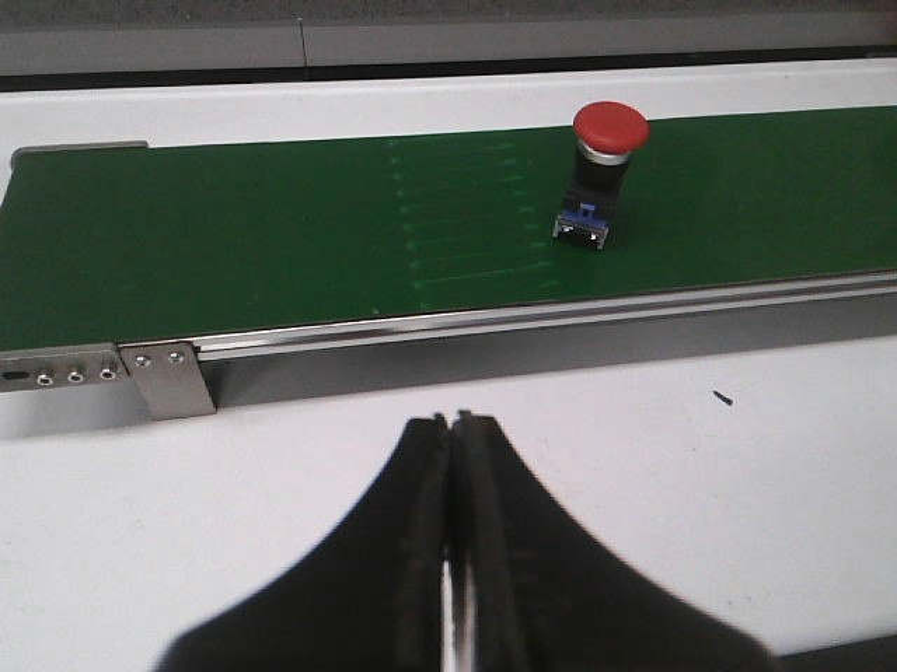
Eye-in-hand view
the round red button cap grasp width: 36 mm.
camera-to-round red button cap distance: 344 mm.
